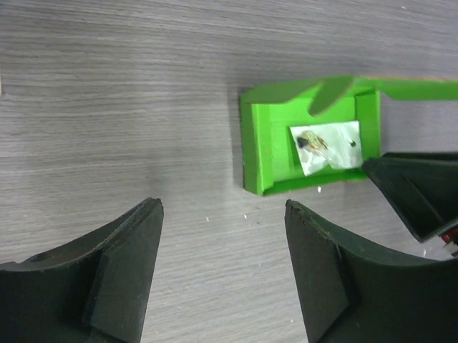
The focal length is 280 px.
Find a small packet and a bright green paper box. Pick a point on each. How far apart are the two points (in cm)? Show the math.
Small packet: pixel (325, 144), depth ≈ 26.2 cm
Bright green paper box: pixel (323, 107), depth ≈ 12.8 cm
Gap in the image plane ≈ 4.6 cm
Depth gap = 26.2 − 12.8 = 13.4 cm
Straight-line distance = √(gap in the image plane² + depth gap²) = √(4.6² + 13.4²) = 14.2 cm
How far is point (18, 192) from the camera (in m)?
0.184
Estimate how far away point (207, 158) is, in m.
0.228
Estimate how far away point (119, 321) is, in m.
0.088
